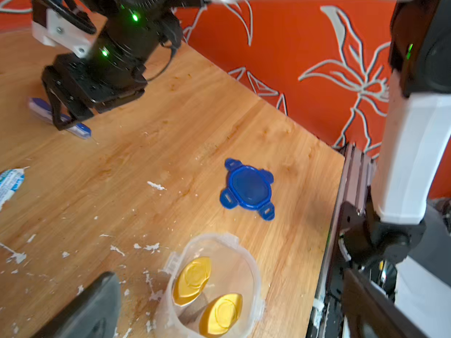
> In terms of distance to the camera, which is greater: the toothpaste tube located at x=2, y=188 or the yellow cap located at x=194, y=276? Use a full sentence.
As for the toothpaste tube located at x=2, y=188 and the yellow cap located at x=194, y=276, the farther away is the toothpaste tube.
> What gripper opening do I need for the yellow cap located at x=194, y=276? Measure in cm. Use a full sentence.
For the yellow cap located at x=194, y=276, the width is 2.4 cm.
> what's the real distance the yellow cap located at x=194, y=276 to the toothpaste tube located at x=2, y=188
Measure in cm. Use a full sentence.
In the real scene, the yellow cap located at x=194, y=276 and the toothpaste tube located at x=2, y=188 are separated by 26.5 cm, point to point.
